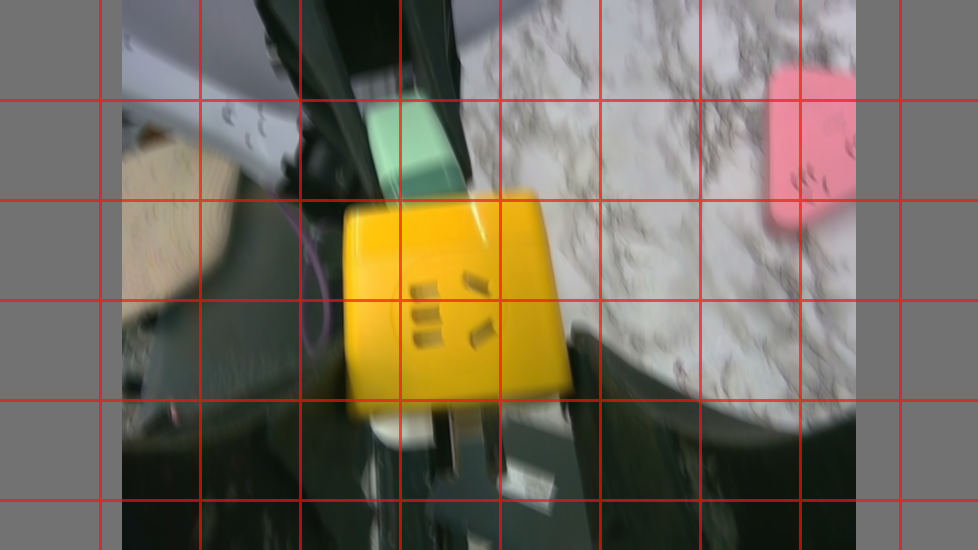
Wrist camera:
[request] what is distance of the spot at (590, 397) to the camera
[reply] roughly 111 millimeters
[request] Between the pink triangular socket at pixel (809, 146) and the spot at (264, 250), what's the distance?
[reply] roughly 678 millimeters
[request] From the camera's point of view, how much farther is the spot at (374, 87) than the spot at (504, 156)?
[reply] roughly 190 millimeters
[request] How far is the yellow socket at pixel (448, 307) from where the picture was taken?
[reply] roughly 119 millimeters
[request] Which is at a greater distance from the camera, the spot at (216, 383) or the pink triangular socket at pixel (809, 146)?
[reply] the spot at (216, 383)
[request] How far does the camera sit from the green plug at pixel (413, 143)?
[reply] roughly 148 millimeters
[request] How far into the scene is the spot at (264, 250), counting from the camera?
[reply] roughly 676 millimeters
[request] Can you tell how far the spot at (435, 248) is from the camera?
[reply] roughly 124 millimeters
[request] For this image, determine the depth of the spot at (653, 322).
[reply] roughly 378 millimeters
